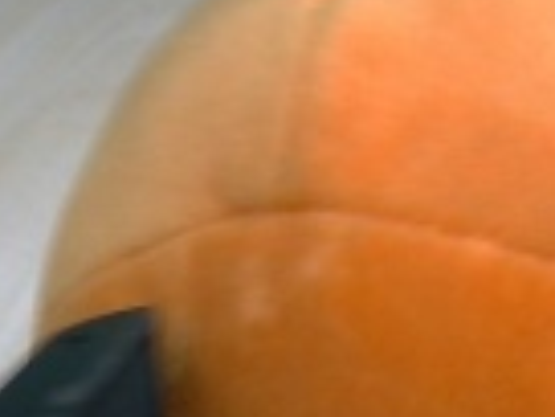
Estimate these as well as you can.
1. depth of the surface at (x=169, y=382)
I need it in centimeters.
9.1 cm
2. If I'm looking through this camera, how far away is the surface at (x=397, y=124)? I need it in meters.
0.085 m
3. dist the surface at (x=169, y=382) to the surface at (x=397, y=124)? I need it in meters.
0.035 m
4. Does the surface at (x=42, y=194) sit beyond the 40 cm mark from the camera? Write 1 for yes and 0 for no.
0
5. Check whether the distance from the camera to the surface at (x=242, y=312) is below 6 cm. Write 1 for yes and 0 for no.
0
